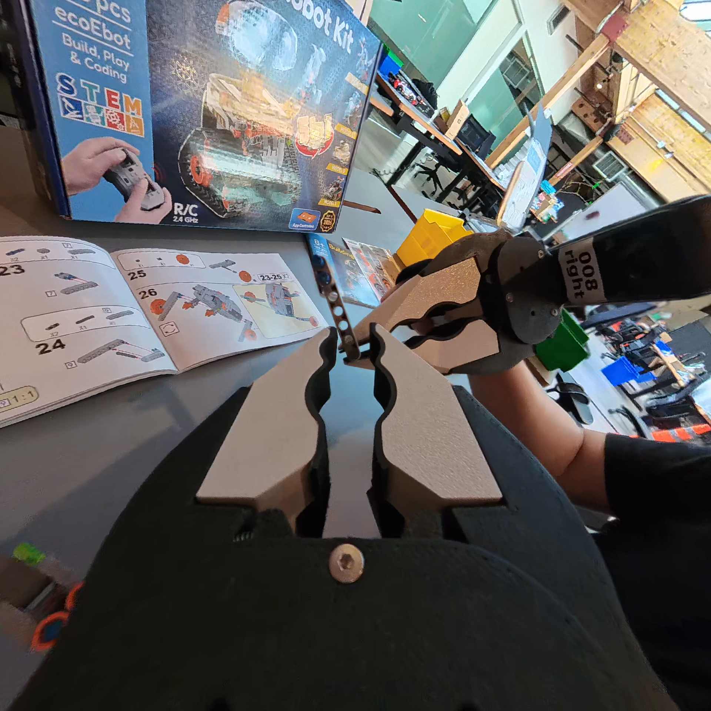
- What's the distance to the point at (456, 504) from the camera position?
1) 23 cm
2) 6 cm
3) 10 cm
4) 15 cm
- 2
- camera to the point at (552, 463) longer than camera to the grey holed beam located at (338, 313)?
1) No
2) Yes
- 2
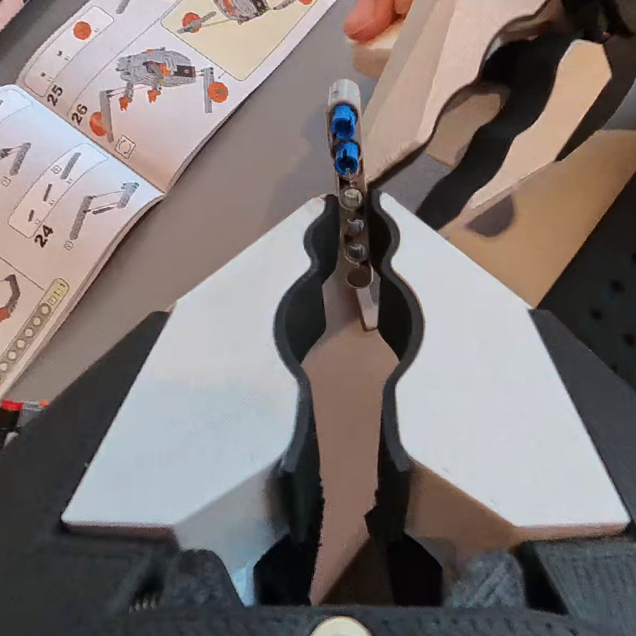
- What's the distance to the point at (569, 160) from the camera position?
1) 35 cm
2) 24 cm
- 1
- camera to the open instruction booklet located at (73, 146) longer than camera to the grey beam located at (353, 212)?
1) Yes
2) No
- 1
